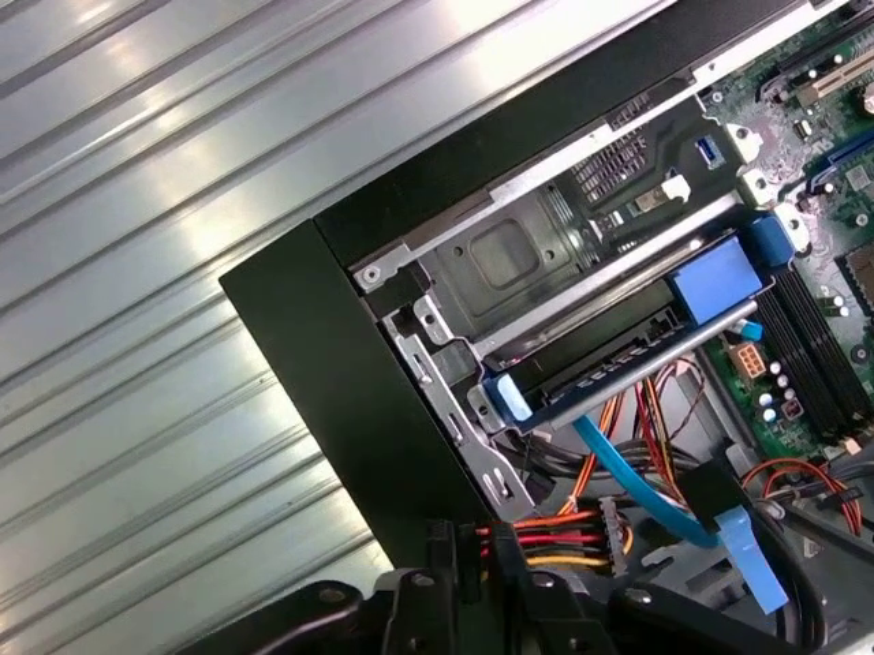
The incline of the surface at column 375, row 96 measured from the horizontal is 0 degrees.
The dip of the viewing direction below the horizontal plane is 89 degrees.
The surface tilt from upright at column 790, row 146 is 87 degrees.
